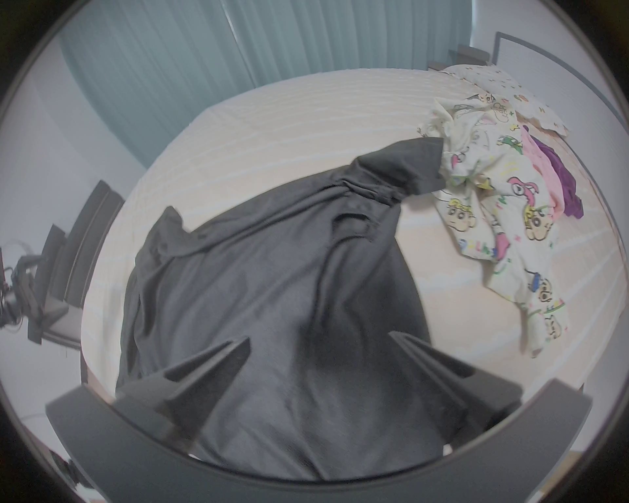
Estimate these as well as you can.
lens-to-surface at (x=271, y=391) distance (centimeters) ... 12.8
less depth (the surface at (x=300, y=195) vs the surface at (x=264, y=343)) ... surface at (x=264, y=343)
depth gap the surface at (x=245, y=225) vs the surface at (x=339, y=338) (centimeters) ... 7.3
